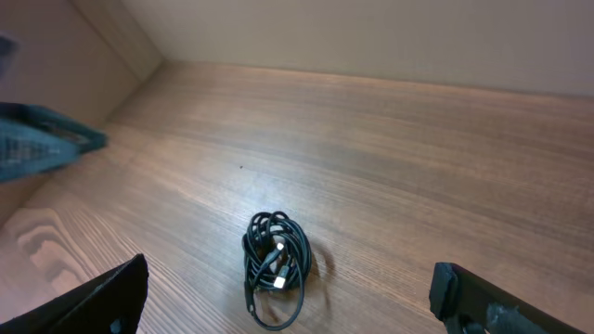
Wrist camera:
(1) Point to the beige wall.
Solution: <372, 37>
